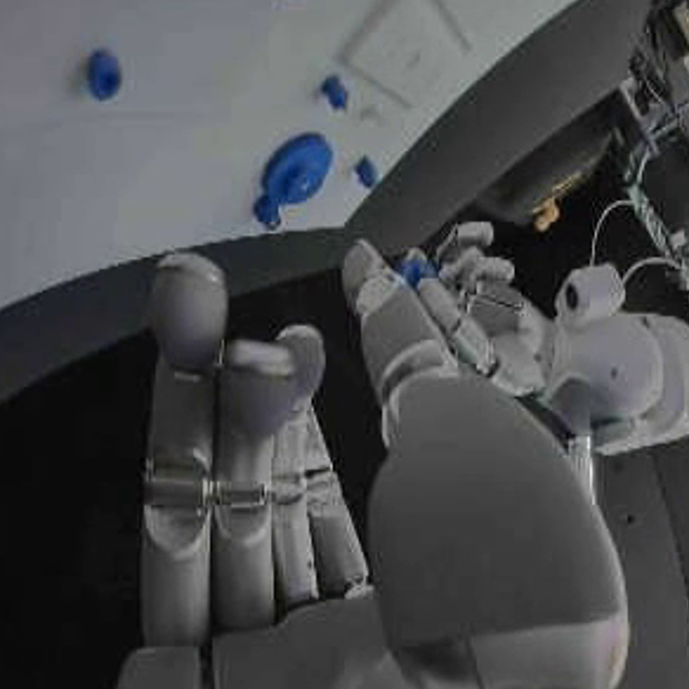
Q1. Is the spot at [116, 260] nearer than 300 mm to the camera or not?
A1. yes

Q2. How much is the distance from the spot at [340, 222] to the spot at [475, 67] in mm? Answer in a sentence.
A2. Measured in 3D, the distance from the spot at [340, 222] to the spot at [475, 67] is 218 mm.

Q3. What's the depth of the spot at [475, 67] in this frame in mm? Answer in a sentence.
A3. Seen from the camera, the spot at [475, 67] lies at a depth of 246 mm.

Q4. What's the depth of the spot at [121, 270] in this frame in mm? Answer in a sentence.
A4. The camera depth at the spot at [121, 270] is 219 mm.

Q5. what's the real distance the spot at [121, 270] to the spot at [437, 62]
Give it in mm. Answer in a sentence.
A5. The actual distance between the spot at [121, 270] and the spot at [437, 62] is close to 278 mm.

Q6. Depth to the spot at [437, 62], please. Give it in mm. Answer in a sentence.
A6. The depth of the spot at [437, 62] is 218 mm.

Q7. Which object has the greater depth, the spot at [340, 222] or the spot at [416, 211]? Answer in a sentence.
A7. In terms of distance to the camera, between the spot at [340, 222] and the spot at [416, 211] the larger belongs to the spot at [416, 211].

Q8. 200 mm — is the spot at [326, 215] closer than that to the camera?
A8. no

